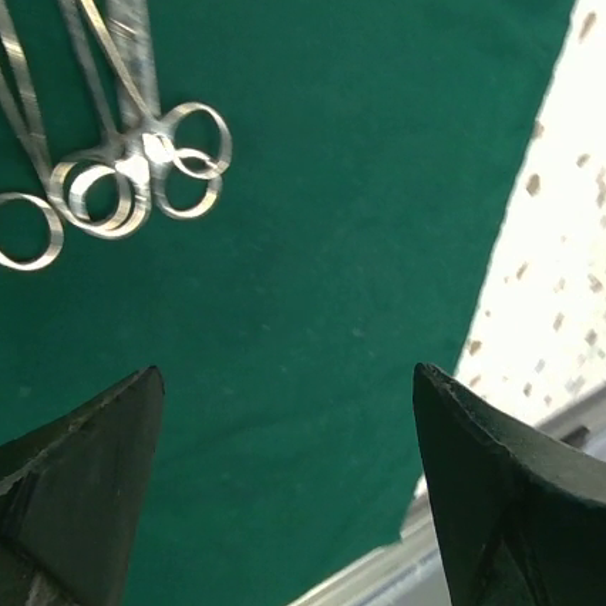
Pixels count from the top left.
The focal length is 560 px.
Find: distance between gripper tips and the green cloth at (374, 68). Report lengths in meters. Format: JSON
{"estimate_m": 0.160}
